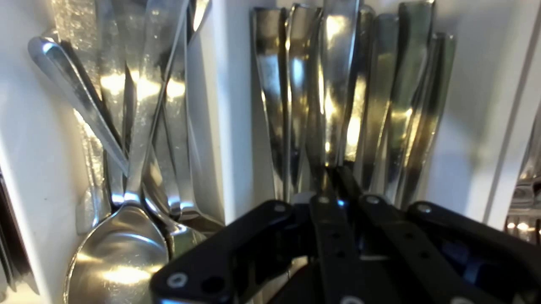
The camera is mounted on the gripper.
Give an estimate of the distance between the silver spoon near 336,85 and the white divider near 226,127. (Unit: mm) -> 61 millimetres.
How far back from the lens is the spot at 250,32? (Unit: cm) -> 15.8 centimetres.
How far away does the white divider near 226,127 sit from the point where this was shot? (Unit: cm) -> 14.3 centimetres.
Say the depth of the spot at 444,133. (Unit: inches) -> 6.4 inches.
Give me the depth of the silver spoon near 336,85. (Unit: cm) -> 15.9 centimetres.
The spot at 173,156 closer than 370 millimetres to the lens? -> Yep.
